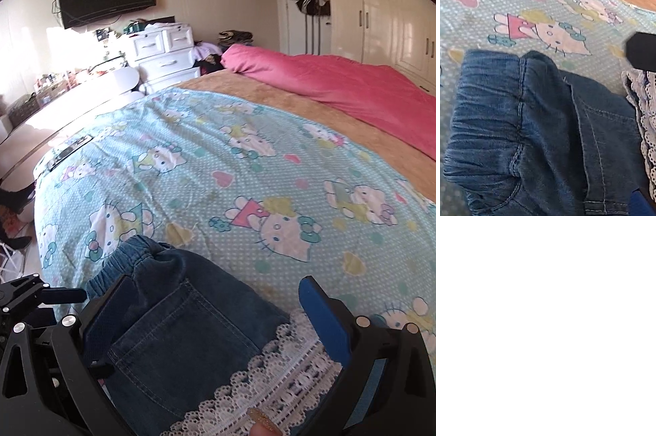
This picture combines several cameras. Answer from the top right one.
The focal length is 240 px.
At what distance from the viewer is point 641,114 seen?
0.223 m

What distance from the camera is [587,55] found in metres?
0.291

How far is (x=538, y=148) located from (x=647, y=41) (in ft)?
0.243

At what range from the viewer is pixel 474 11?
25.6cm

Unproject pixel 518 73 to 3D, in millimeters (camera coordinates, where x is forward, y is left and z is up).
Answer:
(138, 17, 20)

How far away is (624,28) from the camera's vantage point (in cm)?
39.6

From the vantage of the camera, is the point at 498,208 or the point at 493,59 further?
the point at 493,59

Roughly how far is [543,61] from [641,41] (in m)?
0.069

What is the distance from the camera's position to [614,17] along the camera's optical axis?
0.407 m

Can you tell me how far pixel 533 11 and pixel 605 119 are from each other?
0.615 feet

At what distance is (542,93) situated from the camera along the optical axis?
0.142 m

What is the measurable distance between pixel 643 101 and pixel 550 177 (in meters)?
0.161

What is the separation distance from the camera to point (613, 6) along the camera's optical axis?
0.435 m

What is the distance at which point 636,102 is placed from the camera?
0.765 feet

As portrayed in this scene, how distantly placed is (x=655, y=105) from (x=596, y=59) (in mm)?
99

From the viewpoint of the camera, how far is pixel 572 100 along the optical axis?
0.158m

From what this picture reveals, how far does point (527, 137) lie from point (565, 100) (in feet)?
0.153

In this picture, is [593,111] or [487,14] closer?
[593,111]

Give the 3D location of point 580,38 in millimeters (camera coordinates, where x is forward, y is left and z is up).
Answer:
(313, -45, 95)

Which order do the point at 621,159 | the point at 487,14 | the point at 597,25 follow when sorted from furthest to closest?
the point at 597,25
the point at 487,14
the point at 621,159

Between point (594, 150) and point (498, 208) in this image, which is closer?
point (498, 208)

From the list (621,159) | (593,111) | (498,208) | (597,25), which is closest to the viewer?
(498,208)

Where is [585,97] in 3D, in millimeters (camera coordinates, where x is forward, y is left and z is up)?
(210, -33, 10)
